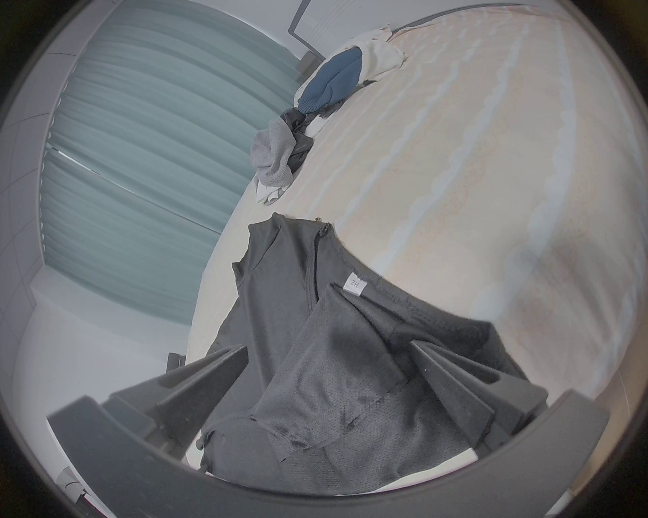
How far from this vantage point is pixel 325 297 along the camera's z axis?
0.145 m

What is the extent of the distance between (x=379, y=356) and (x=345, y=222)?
134mm

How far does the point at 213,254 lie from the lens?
120.4cm

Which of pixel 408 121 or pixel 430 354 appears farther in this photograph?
pixel 408 121

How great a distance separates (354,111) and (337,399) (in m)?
0.448

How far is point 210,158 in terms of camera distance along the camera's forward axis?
117.7cm

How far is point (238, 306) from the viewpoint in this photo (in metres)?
0.327

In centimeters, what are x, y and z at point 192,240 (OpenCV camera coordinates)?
(-131.6, -19.0, 149.6)

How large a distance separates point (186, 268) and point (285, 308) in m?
2.042

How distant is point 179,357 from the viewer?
165.8 centimetres

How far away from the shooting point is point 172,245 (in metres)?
1.435

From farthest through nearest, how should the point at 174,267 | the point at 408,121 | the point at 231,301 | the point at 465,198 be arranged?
1. the point at 174,267
2. the point at 231,301
3. the point at 408,121
4. the point at 465,198

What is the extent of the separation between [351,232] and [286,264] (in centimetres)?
10.9

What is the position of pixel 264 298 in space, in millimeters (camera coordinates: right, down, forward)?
(-86, 58, 246)

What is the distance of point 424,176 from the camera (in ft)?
0.418

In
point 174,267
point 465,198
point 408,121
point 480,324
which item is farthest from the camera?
point 174,267

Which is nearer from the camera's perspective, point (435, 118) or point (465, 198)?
point (465, 198)

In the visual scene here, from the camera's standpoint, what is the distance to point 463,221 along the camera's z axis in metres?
0.093

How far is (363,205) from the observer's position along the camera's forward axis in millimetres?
173

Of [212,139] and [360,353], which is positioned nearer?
[360,353]

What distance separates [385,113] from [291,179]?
234 mm

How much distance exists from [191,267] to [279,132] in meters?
1.908

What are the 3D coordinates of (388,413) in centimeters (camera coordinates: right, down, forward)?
(3.5, 8.4, 7.2)
